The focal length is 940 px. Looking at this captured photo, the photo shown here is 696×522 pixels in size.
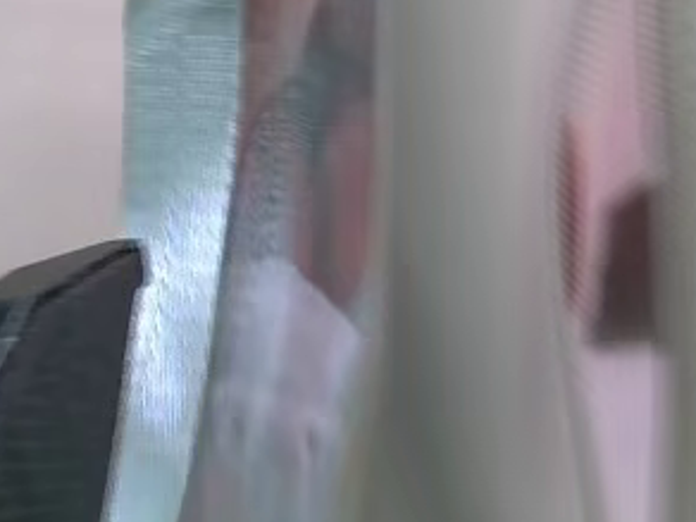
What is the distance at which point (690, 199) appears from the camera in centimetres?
9.8

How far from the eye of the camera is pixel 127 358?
0.319 feet

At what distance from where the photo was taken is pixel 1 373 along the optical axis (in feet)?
0.23

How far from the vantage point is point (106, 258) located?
9.8cm

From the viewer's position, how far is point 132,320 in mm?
102

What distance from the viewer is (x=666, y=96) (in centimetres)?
9.7
